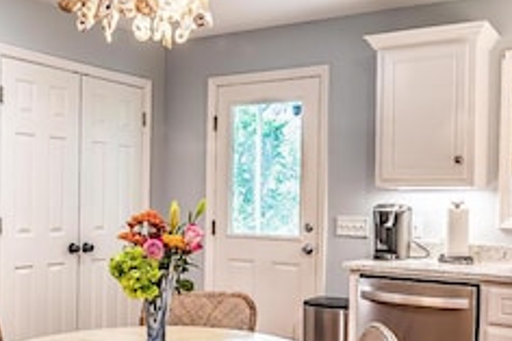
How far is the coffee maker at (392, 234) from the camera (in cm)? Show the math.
Edge pixels: (392, 203), (392, 259)
Actual span ≈ 32.2 cm
Span in pixels = 259 − 203 = 56 px
Focal length ≈ 650 px
Depth = focal length × actual span / span in pixels = 650 × 32.2 / 56 = 373.8 cm
